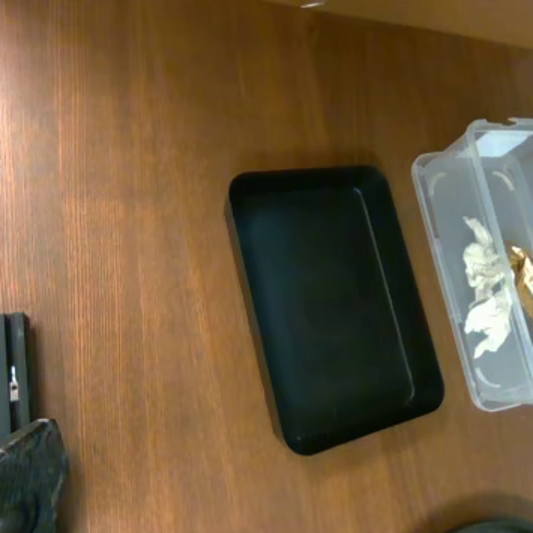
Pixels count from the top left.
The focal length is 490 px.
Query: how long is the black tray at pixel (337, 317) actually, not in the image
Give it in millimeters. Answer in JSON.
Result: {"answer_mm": 280}
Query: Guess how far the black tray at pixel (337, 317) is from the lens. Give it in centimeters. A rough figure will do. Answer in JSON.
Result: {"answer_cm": 51}
